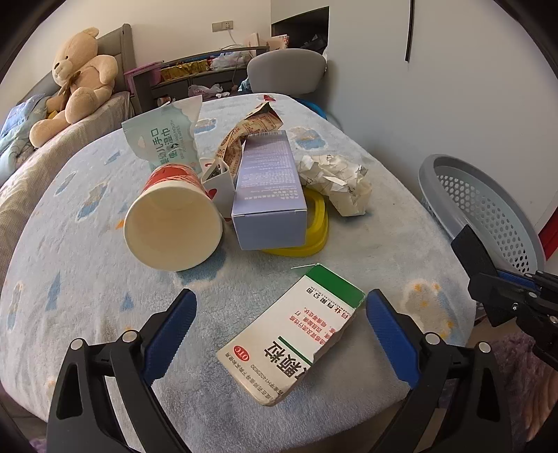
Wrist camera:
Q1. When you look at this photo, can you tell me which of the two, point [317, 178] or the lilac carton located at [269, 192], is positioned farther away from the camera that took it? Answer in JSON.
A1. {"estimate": "point [317, 178]"}

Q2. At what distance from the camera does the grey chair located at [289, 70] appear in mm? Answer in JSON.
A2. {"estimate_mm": 697}

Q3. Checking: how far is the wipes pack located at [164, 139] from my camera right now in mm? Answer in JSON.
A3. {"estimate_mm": 152}

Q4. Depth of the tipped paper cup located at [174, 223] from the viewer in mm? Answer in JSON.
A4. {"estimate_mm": 129}

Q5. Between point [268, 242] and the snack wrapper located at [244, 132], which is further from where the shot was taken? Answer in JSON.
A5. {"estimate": "snack wrapper located at [244, 132]"}

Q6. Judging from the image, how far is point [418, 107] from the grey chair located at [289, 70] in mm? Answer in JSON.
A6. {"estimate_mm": 556}

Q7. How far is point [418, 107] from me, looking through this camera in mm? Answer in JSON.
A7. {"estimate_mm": 422}

